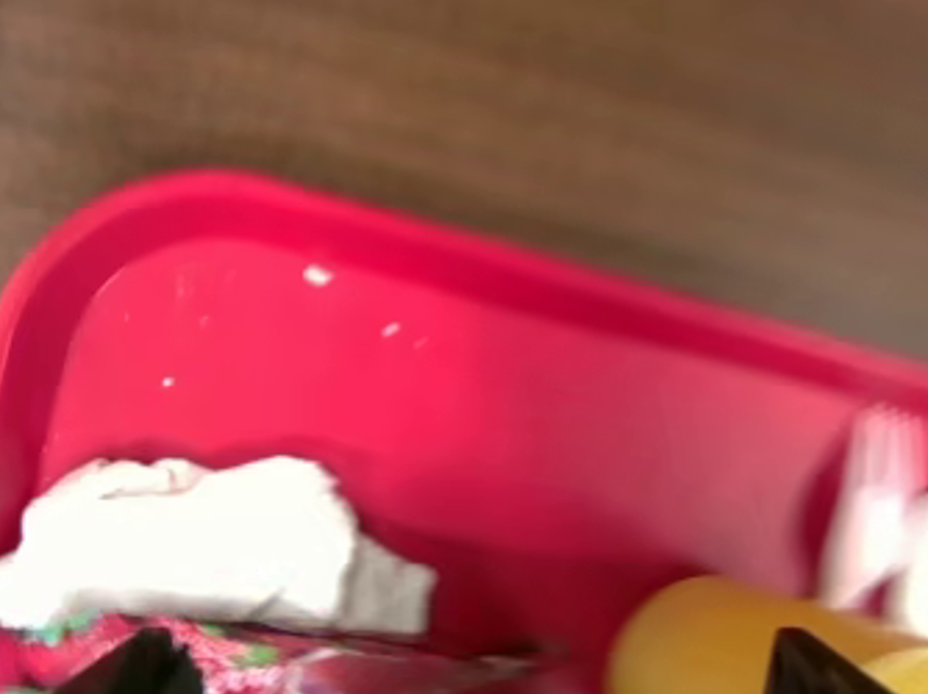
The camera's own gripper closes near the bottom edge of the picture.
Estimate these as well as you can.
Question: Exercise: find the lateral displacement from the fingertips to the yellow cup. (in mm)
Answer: 52 mm to the right

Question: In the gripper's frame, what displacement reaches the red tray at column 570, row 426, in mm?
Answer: 25 mm to the right; 53 mm down; 141 mm forward

